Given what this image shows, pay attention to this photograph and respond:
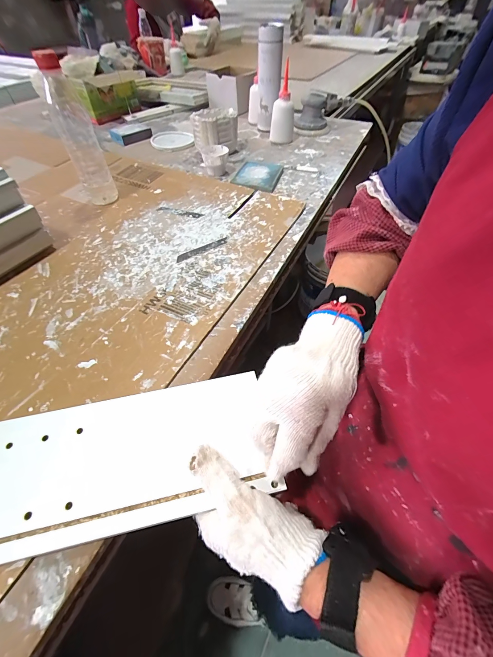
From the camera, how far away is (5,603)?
210 millimetres

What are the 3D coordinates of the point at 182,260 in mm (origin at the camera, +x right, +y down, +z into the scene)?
(-105, -113, 456)

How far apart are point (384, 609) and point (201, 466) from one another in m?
0.155

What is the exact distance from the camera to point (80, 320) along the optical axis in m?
0.378

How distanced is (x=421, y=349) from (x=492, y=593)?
0.583 feet

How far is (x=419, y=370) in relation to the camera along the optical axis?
0.152 metres

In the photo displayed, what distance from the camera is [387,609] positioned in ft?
0.589

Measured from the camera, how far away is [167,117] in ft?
3.035

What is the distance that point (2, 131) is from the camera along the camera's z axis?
0.794 m

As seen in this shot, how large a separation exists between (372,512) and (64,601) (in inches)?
10.00

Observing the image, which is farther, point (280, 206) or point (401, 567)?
point (280, 206)

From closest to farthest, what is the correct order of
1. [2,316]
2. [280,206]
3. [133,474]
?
[133,474]
[2,316]
[280,206]

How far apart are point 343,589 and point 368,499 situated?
0.241 feet

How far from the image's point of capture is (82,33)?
3.842ft

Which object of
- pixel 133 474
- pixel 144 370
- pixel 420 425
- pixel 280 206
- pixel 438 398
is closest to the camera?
pixel 438 398

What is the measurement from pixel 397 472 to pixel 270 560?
118 millimetres

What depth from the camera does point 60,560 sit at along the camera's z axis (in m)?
0.226

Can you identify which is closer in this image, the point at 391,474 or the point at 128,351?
the point at 391,474

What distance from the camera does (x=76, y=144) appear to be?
1.595 ft

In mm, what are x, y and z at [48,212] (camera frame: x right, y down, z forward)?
(-391, -229, 548)

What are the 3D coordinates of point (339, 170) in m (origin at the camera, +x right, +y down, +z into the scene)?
(0.226, -0.382, 0.671)

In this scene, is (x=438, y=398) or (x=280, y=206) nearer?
(x=438, y=398)

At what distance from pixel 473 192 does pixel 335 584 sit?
0.832ft
